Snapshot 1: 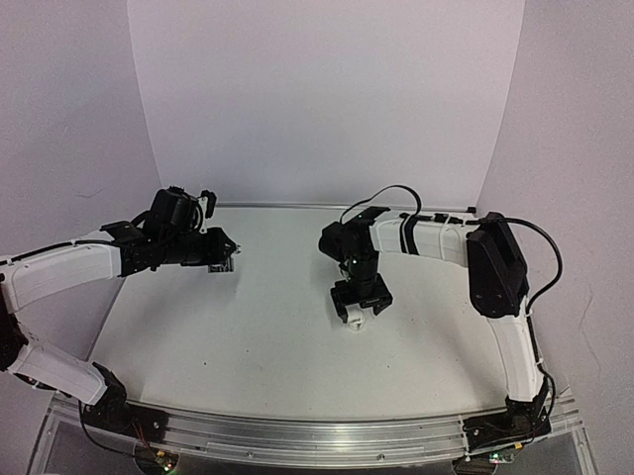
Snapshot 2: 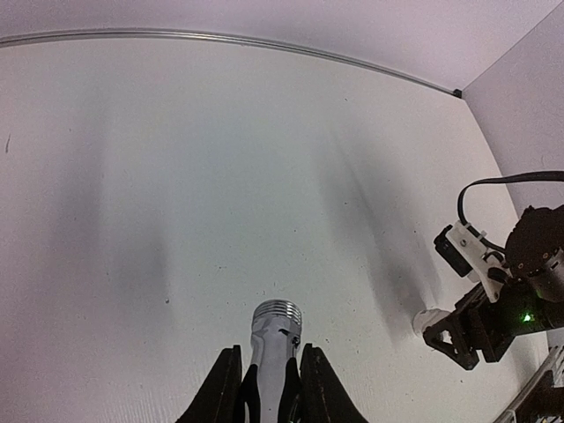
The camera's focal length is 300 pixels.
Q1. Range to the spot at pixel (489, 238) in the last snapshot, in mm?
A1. 482

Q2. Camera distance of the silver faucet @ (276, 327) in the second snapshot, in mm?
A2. 99

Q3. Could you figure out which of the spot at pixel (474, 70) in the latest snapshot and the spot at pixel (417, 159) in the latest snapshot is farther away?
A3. spot at pixel (474, 70) in the latest snapshot

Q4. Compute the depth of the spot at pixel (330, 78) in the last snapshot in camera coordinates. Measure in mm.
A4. 474

